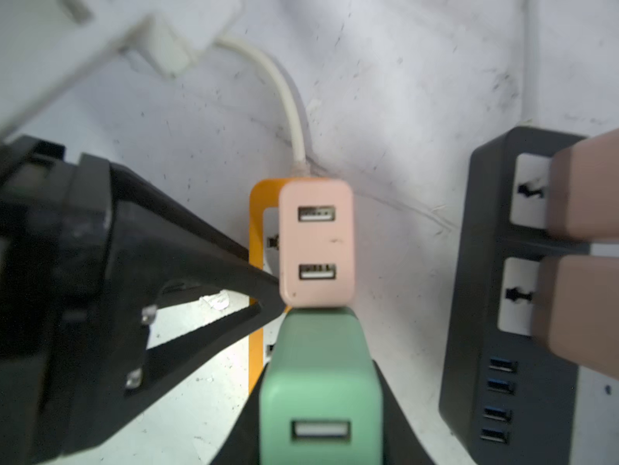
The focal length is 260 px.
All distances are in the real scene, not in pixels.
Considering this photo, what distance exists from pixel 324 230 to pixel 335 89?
117 mm

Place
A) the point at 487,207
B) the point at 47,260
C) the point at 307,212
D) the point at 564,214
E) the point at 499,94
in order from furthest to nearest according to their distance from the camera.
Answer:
the point at 499,94
the point at 487,207
the point at 564,214
the point at 307,212
the point at 47,260

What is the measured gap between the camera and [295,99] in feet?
0.548

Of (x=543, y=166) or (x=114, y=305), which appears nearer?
(x=114, y=305)

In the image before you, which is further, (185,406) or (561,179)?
(185,406)

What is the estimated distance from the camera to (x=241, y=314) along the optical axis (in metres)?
0.118

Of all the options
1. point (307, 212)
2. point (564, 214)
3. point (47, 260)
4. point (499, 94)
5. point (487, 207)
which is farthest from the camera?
point (499, 94)

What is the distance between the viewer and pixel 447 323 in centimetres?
15.7

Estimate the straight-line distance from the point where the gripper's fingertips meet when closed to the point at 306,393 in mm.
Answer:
45

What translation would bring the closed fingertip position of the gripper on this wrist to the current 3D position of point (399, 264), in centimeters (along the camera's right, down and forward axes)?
(5.4, -3.0, 6.4)

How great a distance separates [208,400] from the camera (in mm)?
163

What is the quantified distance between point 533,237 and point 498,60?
0.111 metres

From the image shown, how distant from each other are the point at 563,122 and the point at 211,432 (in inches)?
11.06

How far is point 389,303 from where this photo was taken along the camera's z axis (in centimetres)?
16.0

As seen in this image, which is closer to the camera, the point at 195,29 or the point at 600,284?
the point at 195,29

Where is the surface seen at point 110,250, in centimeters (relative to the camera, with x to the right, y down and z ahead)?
(-4.8, 0.4, 6.5)

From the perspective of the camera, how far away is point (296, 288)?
0.087m

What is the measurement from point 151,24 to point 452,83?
0.552ft

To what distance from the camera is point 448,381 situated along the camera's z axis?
0.149m

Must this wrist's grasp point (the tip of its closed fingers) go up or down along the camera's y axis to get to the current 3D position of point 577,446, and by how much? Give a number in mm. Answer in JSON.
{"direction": "down", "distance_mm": 69}

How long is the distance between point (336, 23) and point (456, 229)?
0.146 m

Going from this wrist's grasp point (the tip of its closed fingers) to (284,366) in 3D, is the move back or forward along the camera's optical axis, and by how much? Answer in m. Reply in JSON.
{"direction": "back", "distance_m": 0.037}

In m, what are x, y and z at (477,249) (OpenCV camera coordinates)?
(0.091, 0.009, 0.139)

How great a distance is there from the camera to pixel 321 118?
0.544 ft

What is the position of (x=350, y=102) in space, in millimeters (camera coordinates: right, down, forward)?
(27, -78, 165)

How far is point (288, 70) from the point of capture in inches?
6.62

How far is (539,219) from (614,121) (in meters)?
0.101
